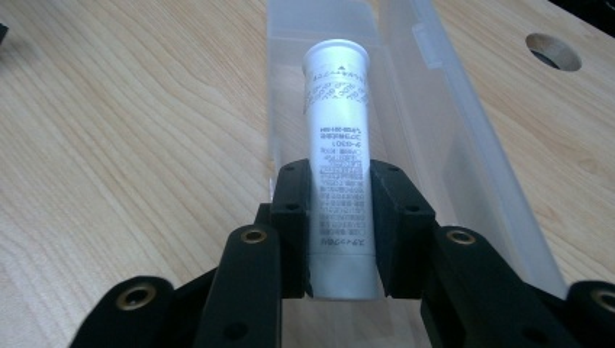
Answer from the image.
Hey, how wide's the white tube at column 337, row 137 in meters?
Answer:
Roughly 0.018m.
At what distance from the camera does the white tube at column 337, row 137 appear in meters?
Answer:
I'd say 0.102m.
